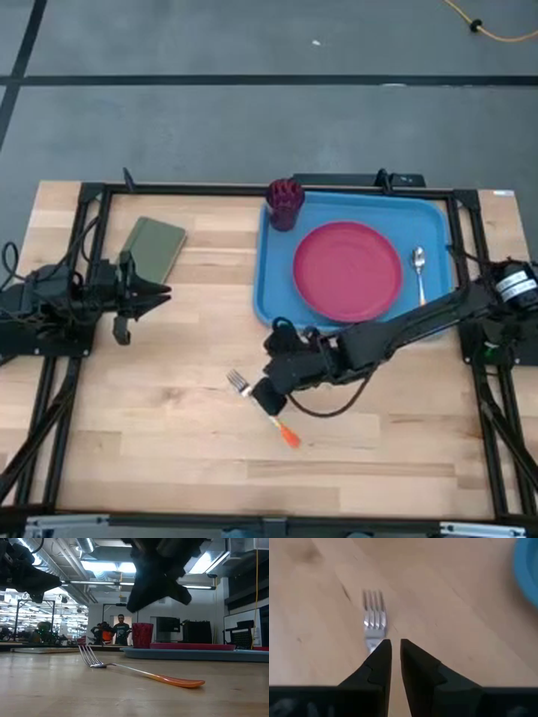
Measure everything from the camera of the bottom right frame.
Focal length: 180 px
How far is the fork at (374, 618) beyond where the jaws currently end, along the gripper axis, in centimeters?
Around 10.3cm

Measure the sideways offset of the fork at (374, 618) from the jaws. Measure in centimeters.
1.7cm to the left

